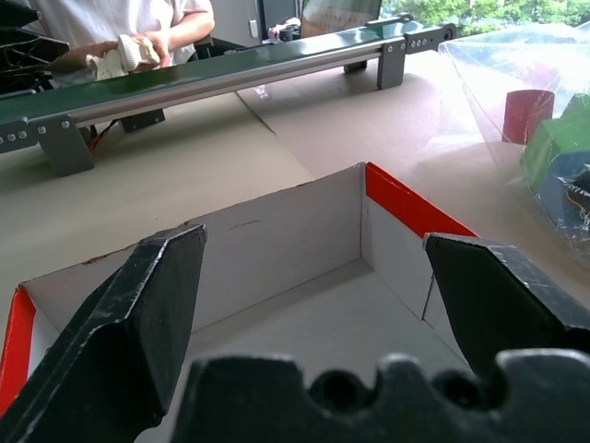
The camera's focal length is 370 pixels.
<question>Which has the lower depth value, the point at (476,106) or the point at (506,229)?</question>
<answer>point at (506,229)</answer>
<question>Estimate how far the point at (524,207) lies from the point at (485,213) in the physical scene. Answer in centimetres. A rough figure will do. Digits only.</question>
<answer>3</answer>
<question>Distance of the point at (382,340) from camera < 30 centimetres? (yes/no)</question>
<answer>Yes</answer>
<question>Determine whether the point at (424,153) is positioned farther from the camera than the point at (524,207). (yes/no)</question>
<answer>Yes</answer>
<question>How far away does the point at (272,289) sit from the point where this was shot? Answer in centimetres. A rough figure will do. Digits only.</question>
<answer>24</answer>
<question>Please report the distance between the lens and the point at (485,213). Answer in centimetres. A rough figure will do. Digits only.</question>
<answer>31</answer>
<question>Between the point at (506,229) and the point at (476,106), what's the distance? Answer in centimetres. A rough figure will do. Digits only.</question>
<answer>13</answer>
